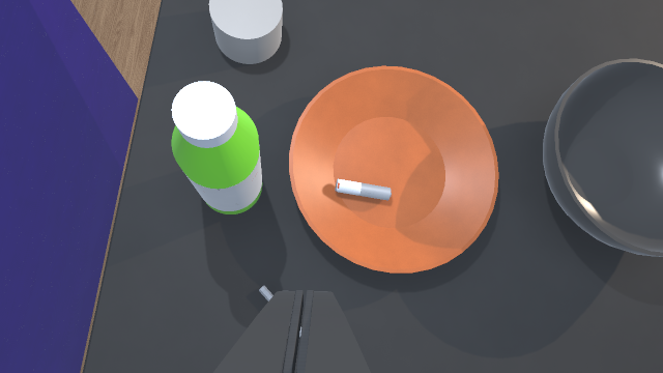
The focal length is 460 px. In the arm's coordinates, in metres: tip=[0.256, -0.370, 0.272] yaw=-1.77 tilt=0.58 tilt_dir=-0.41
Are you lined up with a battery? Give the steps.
Battery: pixel (363, 190)
Where the gripper would land: (284, 295)
Offset right in the image ≈ 0.059 m
Offset up in the image ≈ 0.082 m
Image right, in the arm's axes = (cos(yaw), sin(yaw)) = (cos(-1.77), sin(-1.77)) = (-0.198, -0.980)
Image up, in the arm's axes = (-sin(yaw), cos(yaw)) = (0.980, -0.198)
Move = offset right · image right + offset up · image up = 0.059 · (-0.198, -0.980) + 0.082 · (0.980, -0.198) = (0.069, -0.074) m
Goal = tip + move = (0.256, -0.370) + (0.069, -0.074) = (0.325, -0.444) m
Distance to move = √(0.069² + (-0.074)²) = 0.101 m
Lined up (within 0.02 m)? 0.101 ≥ 0.02, so no
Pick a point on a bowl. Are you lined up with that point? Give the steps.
Bowl: pixel (611, 154)
Where the gripper would land: (284, 295)
Offset right in the image ≈ 0.289 m
Offset up in the image ≈ 0.128 m
Image right, in the arm's axes = (cos(yaw), sin(yaw)) = (cos(-1.77), sin(-1.77)) = (-0.198, -0.980)
Image up, in the arm's axes = (-sin(yaw), cos(yaw)) = (0.980, -0.198)
Move = offset right · image right + offset up · image up = 0.289 · (-0.198, -0.980) + 0.128 · (0.980, -0.198) = (0.068, -0.309) m
Goal = tip + move = (0.256, -0.370) + (0.068, -0.309) = (0.324, -0.679) m
Distance to move = √(0.068² + (-0.309)²) = 0.316 m
Lined up (within 0.02 m)? 0.316 ≥ 0.02, so no
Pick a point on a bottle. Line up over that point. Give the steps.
Bottle: pixel (217, 147)
Where the gripper would land: (284, 295)
Offset right in the image ≈ -0.040 m
Offset up in the image ≈ 0.073 m
Image right, in the arm's axes = (cos(yaw), sin(yaw)) = (cos(-1.77), sin(-1.77)) = (-0.198, -0.980)
Image up, in the arm's axes = (-sin(yaw), cos(yaw)) = (0.980, -0.198)
Move = offset right · image right + offset up · image up = -0.040 · (-0.198, -0.980) + 0.073 · (0.980, -0.198) = (0.079, 0.025) m
Goal = tip + move = (0.256, -0.370) + (0.079, 0.025) = (0.335, -0.345) m
Distance to move = √(0.079² + 0.025²) = 0.083 m
Lined up to begin with (within 0.02 m)? 0.083 ≥ 0.02, so no
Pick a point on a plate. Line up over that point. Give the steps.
Plate: pixel (401, 154)
Where the gripper would land: (284, 295)
Offset right in the image ≈ 0.095 m
Offset up in the image ≈ 0.117 m
Image right, in the arm's axes = (cos(yaw), sin(yaw)) = (cos(-1.77), sin(-1.77)) = (-0.198, -0.980)
Image up, in the arm's axes = (-sin(yaw), cos(yaw)) = (0.980, -0.198)
Move = offset right · image right + offset up · image up = 0.095 · (-0.198, -0.980) + 0.117 · (0.980, -0.198) = (0.096, -0.116) m
Goal = tip + move = (0.256, -0.370) + (0.096, -0.116) = (0.352, -0.486) m
Distance to move = √(0.096² + (-0.116)²) = 0.151 m
Lined up to begin with (within 0.02 m)? 0.151 ≥ 0.02, so no
